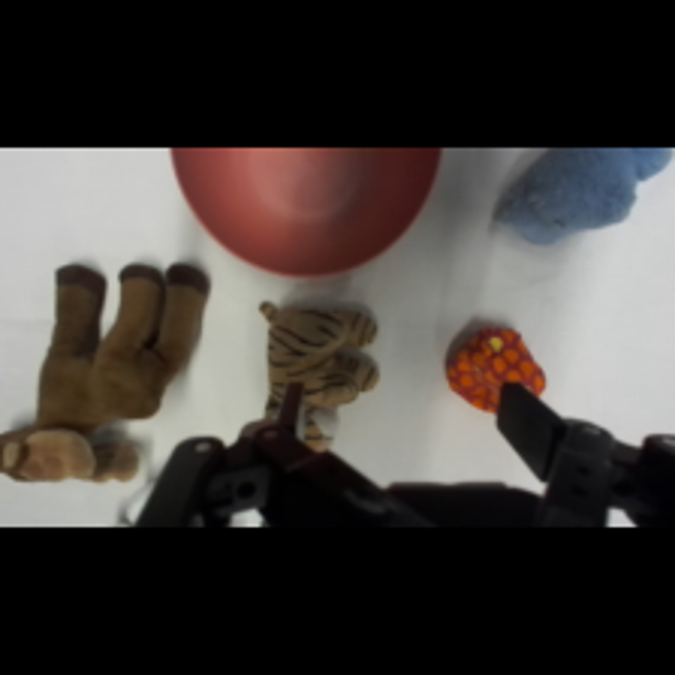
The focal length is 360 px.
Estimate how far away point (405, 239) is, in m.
0.31
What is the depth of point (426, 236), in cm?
30.9
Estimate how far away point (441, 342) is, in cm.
33.0
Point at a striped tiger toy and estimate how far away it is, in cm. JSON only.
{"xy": [317, 351], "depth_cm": 25.7}
